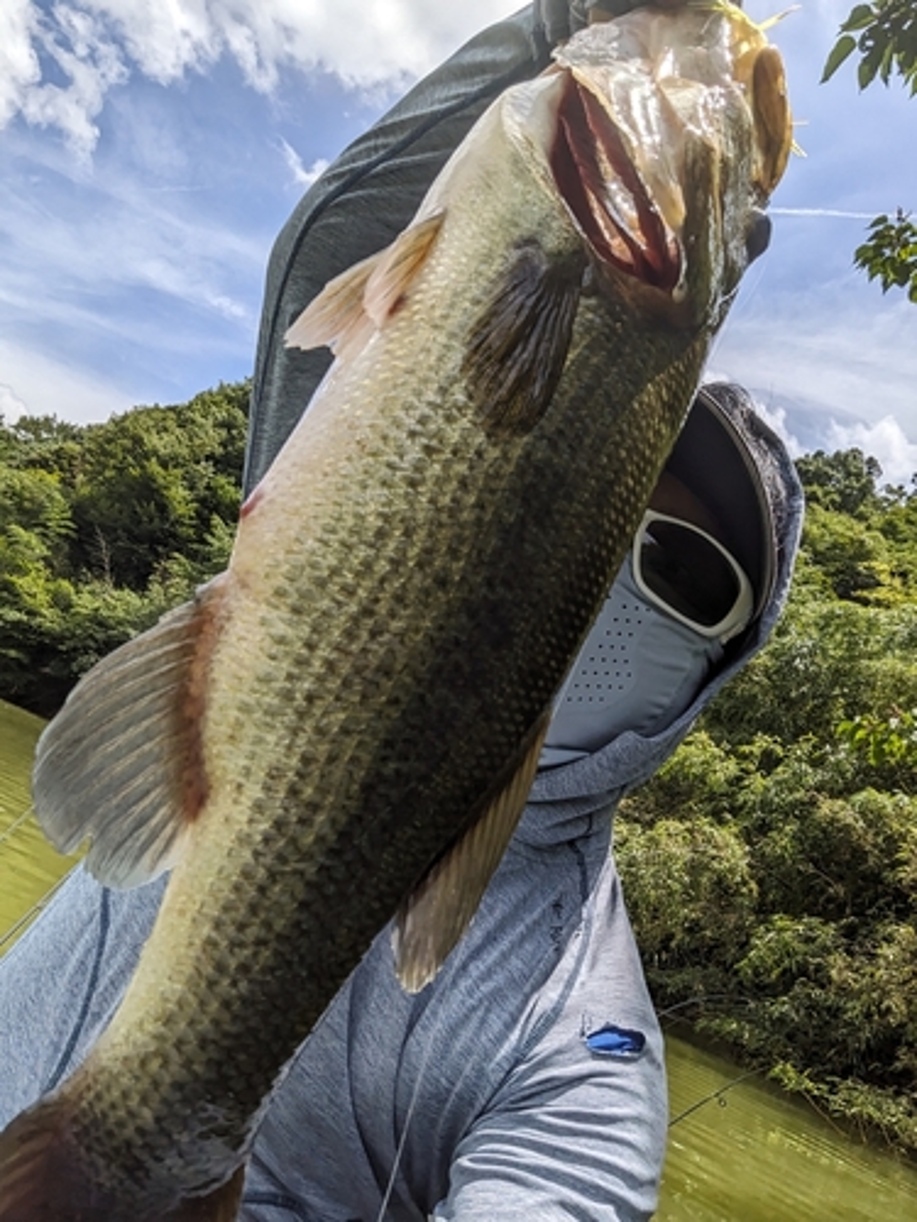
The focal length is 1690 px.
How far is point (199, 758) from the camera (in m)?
0.774
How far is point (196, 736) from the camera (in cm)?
77.4
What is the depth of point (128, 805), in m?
0.763
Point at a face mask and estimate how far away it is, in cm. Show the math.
Location: (627, 675)
Opposite edges: (548, 766), (676, 621)
Apparent span = sqrt((676 - 548)^2 + (766 - 621)^2) = 193 px
True span ≈ 12.0 cm
Distance from the camera = focal length * true span / apparent span = 1690 * 12.0 / 193 = 105.1 cm
